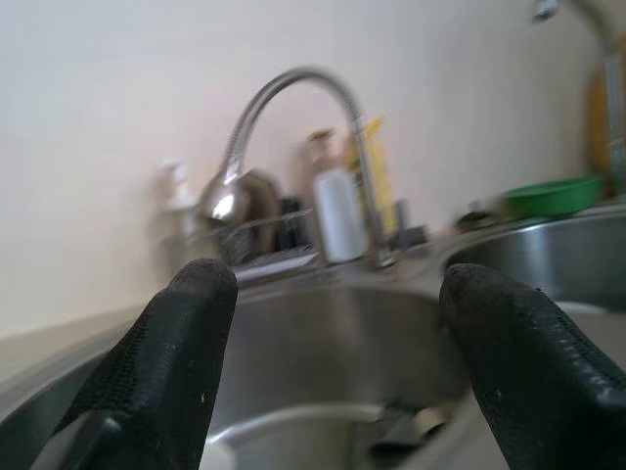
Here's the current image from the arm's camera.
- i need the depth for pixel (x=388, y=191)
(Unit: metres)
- 0.606 metres
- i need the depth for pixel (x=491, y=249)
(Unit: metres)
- 0.576 metres
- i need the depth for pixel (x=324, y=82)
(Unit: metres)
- 0.470 metres
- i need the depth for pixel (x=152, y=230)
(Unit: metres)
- 0.560 metres
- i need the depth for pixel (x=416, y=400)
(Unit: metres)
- 0.441 metres
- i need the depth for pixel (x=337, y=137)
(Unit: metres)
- 0.615 metres
